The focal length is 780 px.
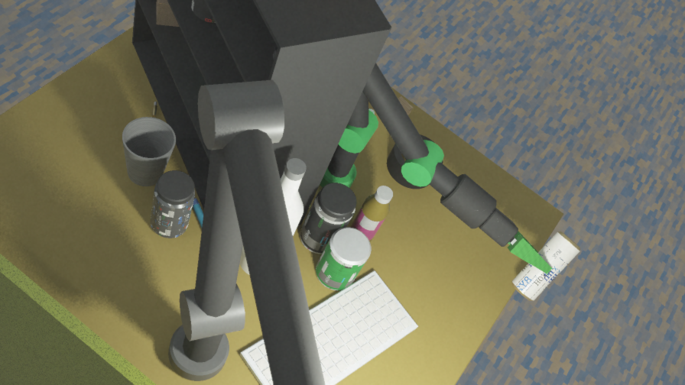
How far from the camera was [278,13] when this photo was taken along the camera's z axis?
1005mm

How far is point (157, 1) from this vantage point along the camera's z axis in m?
1.44

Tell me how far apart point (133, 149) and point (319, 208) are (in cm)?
36.3

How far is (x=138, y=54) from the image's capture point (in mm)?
1574

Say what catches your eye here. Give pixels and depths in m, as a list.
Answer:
- jar (172,204): 1.286 m
- keyboard (347,330): 1.363 m
- can (342,258): 1.327 m

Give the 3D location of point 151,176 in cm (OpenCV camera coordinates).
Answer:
(-34.0, -2.9, 139.0)

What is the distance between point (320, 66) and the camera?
3.435ft

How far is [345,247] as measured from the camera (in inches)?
52.77

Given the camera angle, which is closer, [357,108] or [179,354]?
[179,354]

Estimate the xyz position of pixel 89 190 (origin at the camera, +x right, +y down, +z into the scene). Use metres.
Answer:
(-0.451, -0.003, 1.388)

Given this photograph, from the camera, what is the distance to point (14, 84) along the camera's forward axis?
2.49m

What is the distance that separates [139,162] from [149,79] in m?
0.27

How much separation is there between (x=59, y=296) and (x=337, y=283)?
467mm

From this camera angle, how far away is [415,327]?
1406mm

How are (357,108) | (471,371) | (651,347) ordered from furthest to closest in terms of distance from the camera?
(651,347), (471,371), (357,108)

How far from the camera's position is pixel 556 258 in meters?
1.42

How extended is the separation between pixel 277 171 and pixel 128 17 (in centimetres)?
210.6

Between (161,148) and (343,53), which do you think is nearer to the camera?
(343,53)
